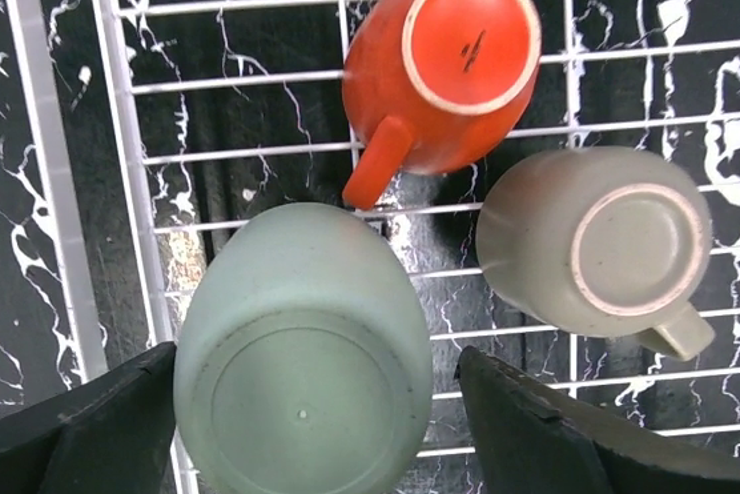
Does the orange-red mug appear on the left or right relative to the tool tip?
=> right
What is the remaining forward travel for the fingers to reach the orange-red mug (centimeters)? Roughly is fine.
=> 6
